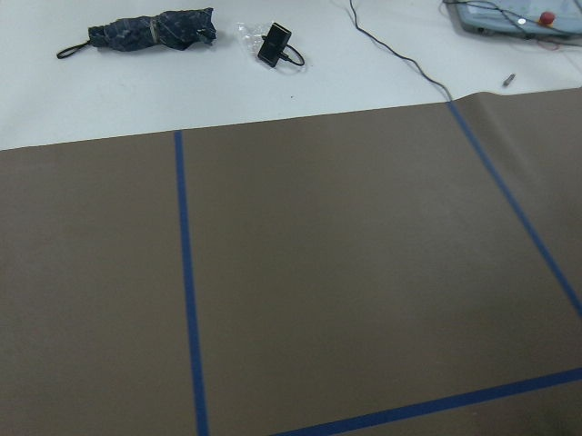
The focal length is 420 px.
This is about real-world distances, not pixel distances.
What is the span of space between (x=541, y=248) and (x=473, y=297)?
8.4 cm

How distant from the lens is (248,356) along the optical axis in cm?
39.8

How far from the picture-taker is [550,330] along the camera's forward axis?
368 millimetres

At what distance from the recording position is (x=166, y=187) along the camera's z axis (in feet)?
1.63

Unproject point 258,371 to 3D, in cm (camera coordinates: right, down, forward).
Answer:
(-3.0, 14.0, 39.0)

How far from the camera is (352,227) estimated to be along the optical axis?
443mm

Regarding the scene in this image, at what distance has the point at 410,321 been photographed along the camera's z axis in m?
0.39

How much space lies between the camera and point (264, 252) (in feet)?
1.46

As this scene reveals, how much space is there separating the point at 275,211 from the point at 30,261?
27.7 centimetres

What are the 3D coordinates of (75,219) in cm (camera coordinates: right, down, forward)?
(-25.1, -0.1, 49.1)

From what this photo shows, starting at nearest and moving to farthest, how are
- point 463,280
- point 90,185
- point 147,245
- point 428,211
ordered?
point 463,280 → point 428,211 → point 147,245 → point 90,185

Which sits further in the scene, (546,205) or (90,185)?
(90,185)

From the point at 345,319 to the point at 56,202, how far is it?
0.37m

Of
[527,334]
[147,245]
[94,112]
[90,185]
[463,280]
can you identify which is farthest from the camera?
[94,112]

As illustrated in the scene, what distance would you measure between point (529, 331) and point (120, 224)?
429mm

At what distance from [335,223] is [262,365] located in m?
0.16

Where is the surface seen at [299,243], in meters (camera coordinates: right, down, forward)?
(0.009, 0.025, 0.443)

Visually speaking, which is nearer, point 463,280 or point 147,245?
point 463,280

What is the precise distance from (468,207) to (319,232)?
6.08 inches

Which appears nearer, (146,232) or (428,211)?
(428,211)

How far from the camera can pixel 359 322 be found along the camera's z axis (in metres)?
0.40

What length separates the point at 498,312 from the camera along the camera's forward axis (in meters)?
0.38

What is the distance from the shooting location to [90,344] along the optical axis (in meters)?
0.43
